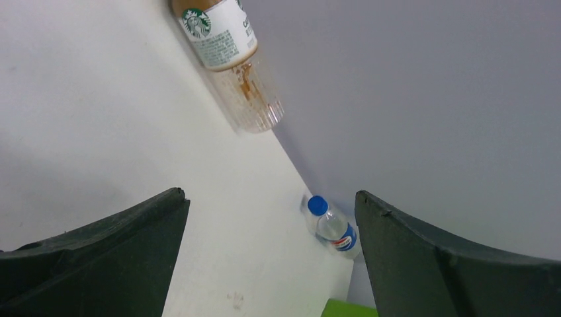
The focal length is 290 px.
Q: If the blue-capped bottle at <333, 228> were knocked directly away from the coffee bottle at <225, 39>, would it slide toward the right or left edge of the picture?
A: right
Q: If you packed items into a bag while scanning the picture left to right, would the blue-capped bottle at <333, 228> go in after the coffee bottle at <225, 39>?
A: yes
